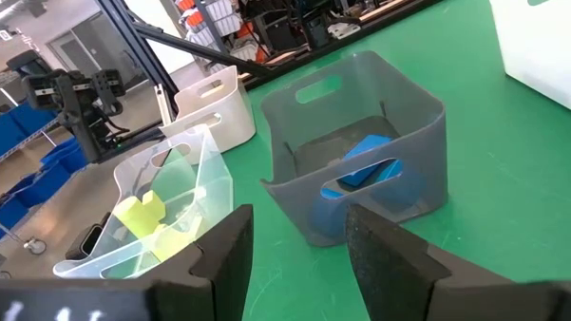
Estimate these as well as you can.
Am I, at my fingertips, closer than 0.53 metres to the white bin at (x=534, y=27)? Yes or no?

Yes

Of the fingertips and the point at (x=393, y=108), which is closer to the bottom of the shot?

The fingertips

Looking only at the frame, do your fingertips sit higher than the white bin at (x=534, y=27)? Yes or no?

No

